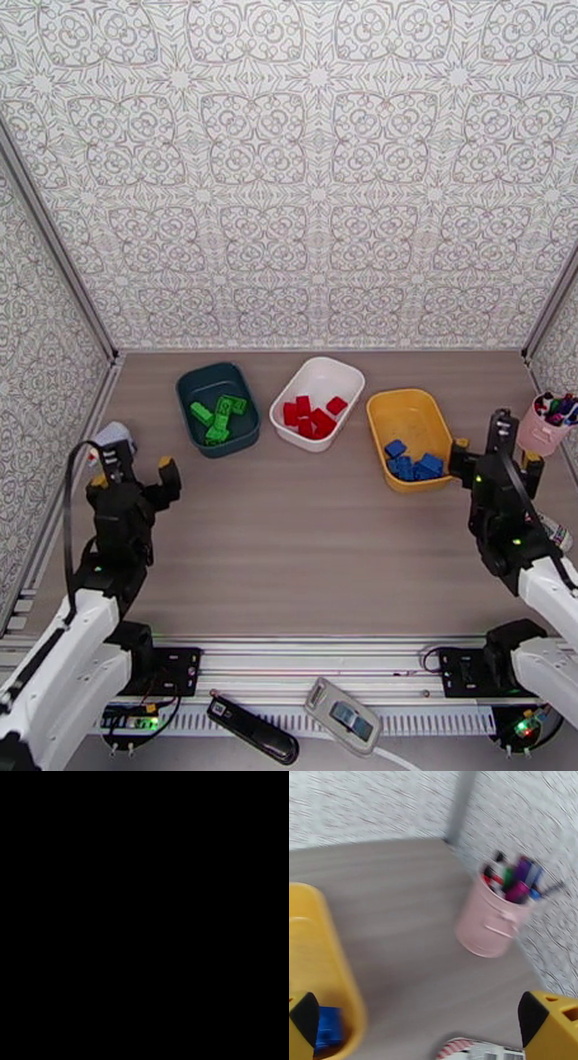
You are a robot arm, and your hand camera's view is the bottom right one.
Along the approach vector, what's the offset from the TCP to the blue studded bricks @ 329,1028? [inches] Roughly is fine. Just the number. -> 2
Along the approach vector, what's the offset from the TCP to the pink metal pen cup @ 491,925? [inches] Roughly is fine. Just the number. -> 7
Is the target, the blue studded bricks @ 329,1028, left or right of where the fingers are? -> left
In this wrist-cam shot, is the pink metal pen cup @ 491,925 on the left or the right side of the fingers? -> right
